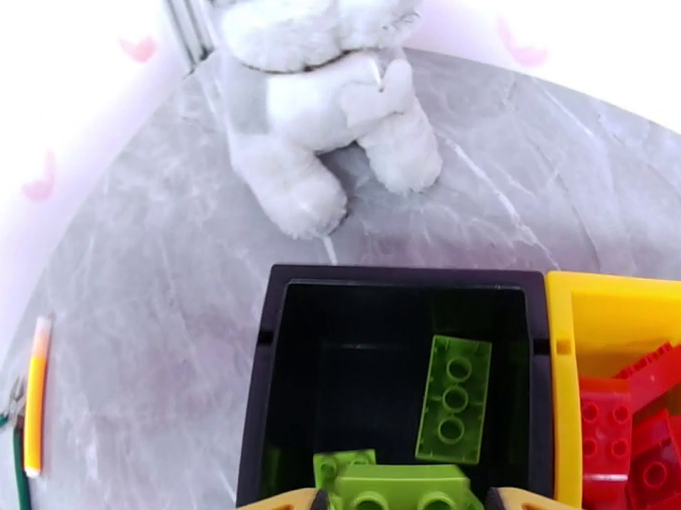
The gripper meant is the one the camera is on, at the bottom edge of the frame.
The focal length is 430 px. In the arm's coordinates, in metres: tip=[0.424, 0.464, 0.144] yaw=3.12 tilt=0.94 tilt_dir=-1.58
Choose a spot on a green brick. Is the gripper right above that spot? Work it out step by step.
Green brick: at (455, 395)
Going straight down, the gripper lands at: (412, 507)
Error right in the picture: about 0.022 m
Error up in the picture: about 0.052 m
Picture right, in the arm's axes = (cos(yaw), sin(yaw)) = (cos(3.12), sin(3.12)) = (-1.000, 0.022)
Picture up, in the arm's axes = (-sin(yaw), cos(yaw)) = (-0.022, -1.000)
Move = error right * picture right + error up * picture up = 0.022 * (-1.000, 0.022) + 0.052 * (-0.022, -1.000) = (-0.023, -0.052) m
Target = tip + move = (0.424, 0.464) + (-0.023, -0.052) = (0.401, 0.412) m
Length of the move = sqrt((-0.023)^2 + (-0.052)^2) = 0.057 m
Lined up (within 0.02 m)? 0.057 >= 0.02, so no
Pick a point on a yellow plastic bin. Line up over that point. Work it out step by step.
Yellow plastic bin: at (610, 322)
Going straight down, the gripper lands at: (412, 507)
Error right in the picture: about 0.099 m
Error up in the picture: about 0.077 m
Picture right, in the arm's axes = (cos(yaw), sin(yaw)) = (cos(3.12), sin(3.12)) = (-1.000, 0.022)
Picture up, in the arm's axes = (-sin(yaw), cos(yaw)) = (-0.022, -1.000)
Move = error right * picture right + error up * picture up = 0.099 * (-1.000, 0.022) + 0.077 * (-0.022, -1.000) = (-0.101, -0.075) m
Target = tip + move = (0.424, 0.464) + (-0.101, -0.075) = (0.323, 0.389) m
Length of the move = sqrt((-0.101)^2 + (-0.075)^2) = 0.126 m
Lined up before the move (within 0.02 m)? 0.126 >= 0.02, so no
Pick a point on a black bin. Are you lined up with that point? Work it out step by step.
Black bin: at (344, 341)
Going straight down, the gripper lands at: (412, 507)
Error right in the picture: about -0.038 m
Error up in the picture: about 0.087 m
Picture right, in the arm's axes = (cos(yaw), sin(yaw)) = (cos(3.12), sin(3.12)) = (-1.000, 0.022)
Picture up, in the arm's axes = (-sin(yaw), cos(yaw)) = (-0.022, -1.000)
Move = error right * picture right + error up * picture up = -0.038 * (-1.000, 0.022) + 0.087 * (-0.022, -1.000) = (0.036, -0.088) m
Target = tip + move = (0.424, 0.464) + (0.036, -0.088) = (0.460, 0.376) m
Length of the move = sqrt(0.036^2 + (-0.088)^2) = 0.095 m
Lined up (within 0.02 m)? 0.095 >= 0.02, so no
